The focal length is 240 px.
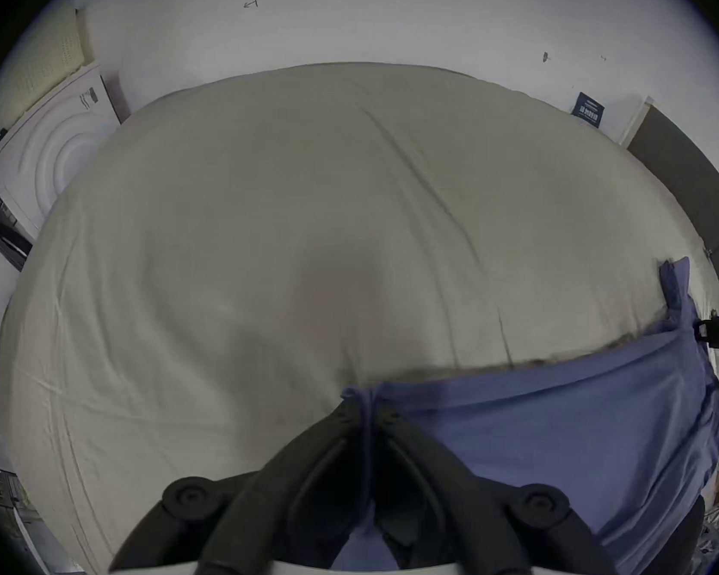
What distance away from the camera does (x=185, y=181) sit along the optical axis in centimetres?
19.8

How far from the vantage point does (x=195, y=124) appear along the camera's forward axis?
0.29 meters

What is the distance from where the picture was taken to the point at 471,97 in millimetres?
361

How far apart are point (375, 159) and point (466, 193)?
85mm

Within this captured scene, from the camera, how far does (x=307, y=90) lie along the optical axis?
33.2 centimetres

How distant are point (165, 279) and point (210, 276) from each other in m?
0.04

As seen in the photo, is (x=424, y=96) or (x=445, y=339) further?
(x=424, y=96)

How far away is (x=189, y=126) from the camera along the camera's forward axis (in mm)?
284

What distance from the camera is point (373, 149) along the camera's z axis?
0.21 meters

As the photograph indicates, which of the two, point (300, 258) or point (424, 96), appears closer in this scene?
point (300, 258)

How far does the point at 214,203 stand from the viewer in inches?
6.96

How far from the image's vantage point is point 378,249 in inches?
5.97

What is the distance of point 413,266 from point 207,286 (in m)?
0.13

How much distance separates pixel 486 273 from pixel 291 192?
0.15 m

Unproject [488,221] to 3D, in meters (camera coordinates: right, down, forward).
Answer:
(0.100, -0.053, 0.169)

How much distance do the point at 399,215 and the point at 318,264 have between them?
6.9 cm

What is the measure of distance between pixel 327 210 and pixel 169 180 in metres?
0.20

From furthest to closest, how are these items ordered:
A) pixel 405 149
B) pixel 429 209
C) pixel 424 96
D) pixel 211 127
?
pixel 424 96 > pixel 211 127 > pixel 405 149 > pixel 429 209

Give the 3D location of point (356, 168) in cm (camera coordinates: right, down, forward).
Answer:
(-0.3, -10.2, 19.4)

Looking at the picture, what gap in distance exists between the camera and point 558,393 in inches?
5.58

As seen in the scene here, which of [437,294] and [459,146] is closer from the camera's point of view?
[437,294]

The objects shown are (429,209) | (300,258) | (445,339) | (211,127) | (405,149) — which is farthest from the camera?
(211,127)

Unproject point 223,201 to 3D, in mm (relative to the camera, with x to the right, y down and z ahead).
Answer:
(-113, -73, 177)
